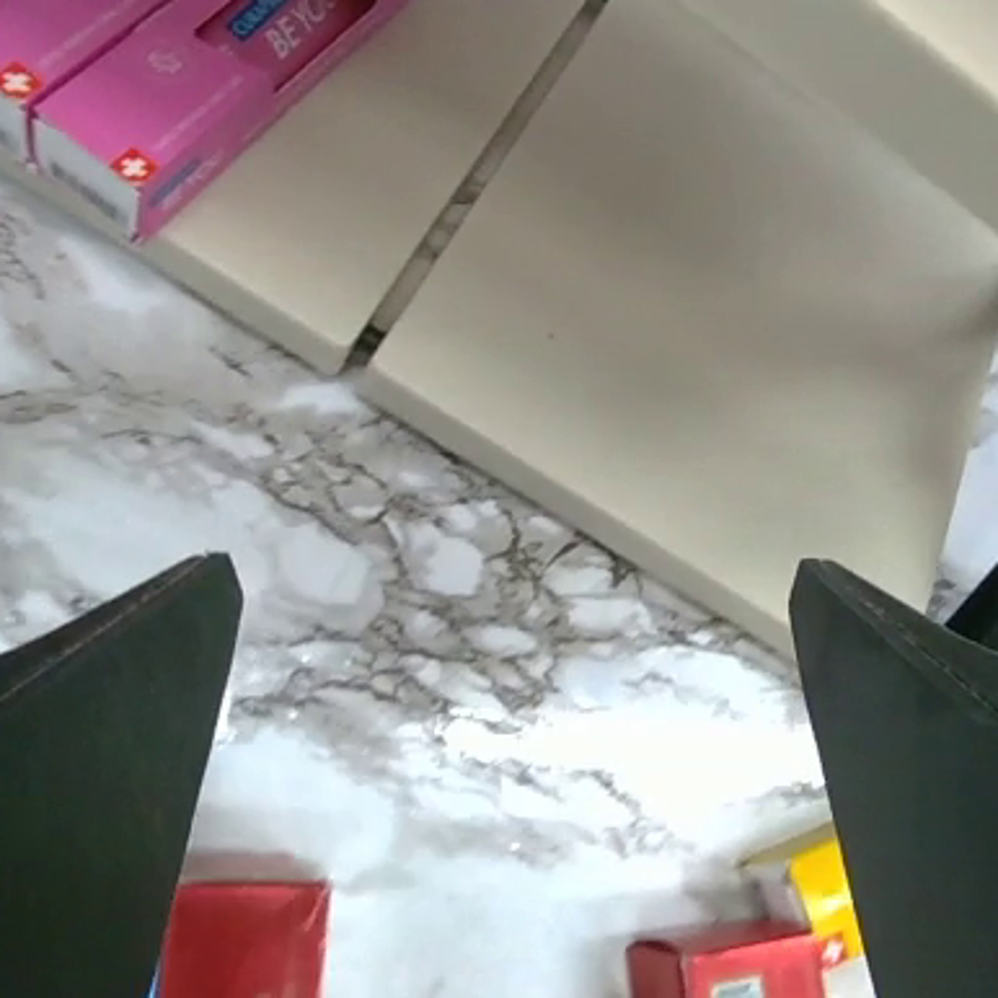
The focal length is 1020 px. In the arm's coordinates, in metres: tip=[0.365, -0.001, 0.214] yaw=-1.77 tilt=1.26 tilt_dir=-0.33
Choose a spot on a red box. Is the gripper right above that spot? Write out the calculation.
Red box: at (725, 994)
Spot straight below the gripper: (295, 721)
Error right in the image ≈ 0.130 m
Error up in the image ≈ -0.080 m
Image right, in the arm's axes = (cos(yaw), sin(yaw)) = (cos(-1.77), sin(-1.77)) = (-0.198, -0.980)
Image up, in the arm's axes = (-sin(yaw), cos(yaw)) = (0.980, -0.198)
Move = error right × image right + error up × image up = 0.130 × (-0.198, -0.980) + (-0.080) × (0.980, -0.198) = (-0.104, -0.112) m
New position = tip + move = (0.365, -0.001) + (-0.104, -0.112) = (0.261, -0.113) m
Length of the move = √((-0.104)² + (-0.112)²) = 0.153 m
Lined up (within 0.02 m)? 0.153 ≥ 0.02, so no
